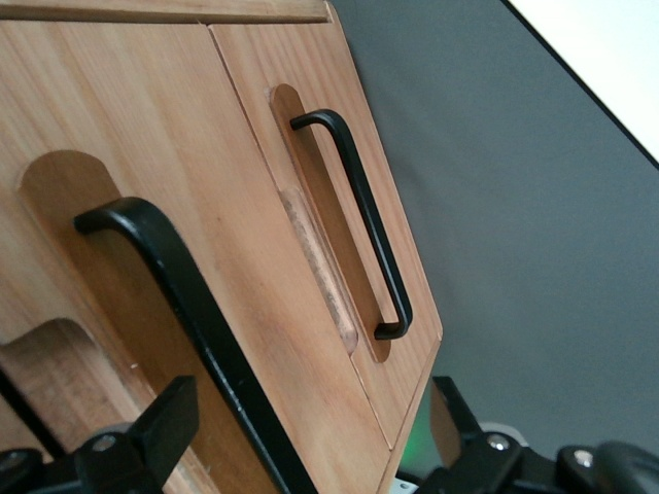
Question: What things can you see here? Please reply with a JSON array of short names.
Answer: ["wooden cabinet", "black bar handles", "brown backing strips", "grey surface", "bright white area", "black gripper parts", "metal screws"]

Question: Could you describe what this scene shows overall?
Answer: The view is tilted and shows a piece of light wooden furniture with black bar handles mounted on darker wood-toned strips. Behind it is a plain grey surface, with a bright white area in the upper right corner. Black mechanical parts with metal screws reach in along the bottom edge.

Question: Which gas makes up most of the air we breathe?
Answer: Nitrogen

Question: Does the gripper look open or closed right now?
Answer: It looks open, with its two dark jaws well apart at the bottom of the view.

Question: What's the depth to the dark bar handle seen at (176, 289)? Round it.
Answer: The camera is 13 centimeters from the dark bar handle seen at (176, 289).

